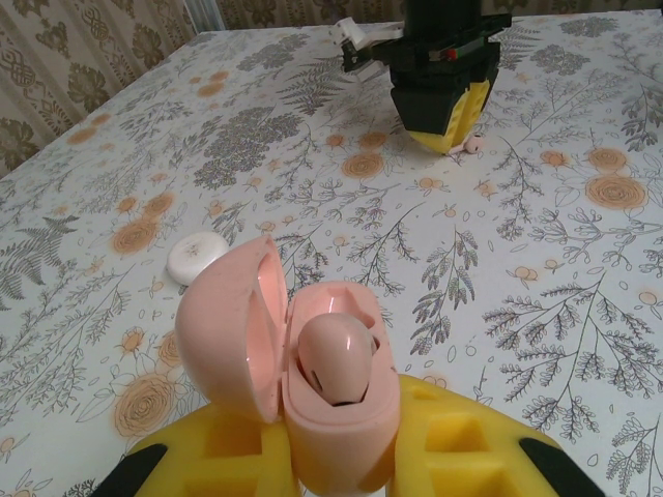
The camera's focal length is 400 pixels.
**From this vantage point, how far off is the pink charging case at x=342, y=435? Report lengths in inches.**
2.5 in

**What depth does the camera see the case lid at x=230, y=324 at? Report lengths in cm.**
6.5 cm

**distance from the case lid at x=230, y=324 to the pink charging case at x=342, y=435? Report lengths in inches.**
1.0 in

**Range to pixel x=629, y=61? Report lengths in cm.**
41.2 cm

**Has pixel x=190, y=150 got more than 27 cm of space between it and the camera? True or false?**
True

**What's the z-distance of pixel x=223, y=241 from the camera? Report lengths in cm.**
31.8 cm

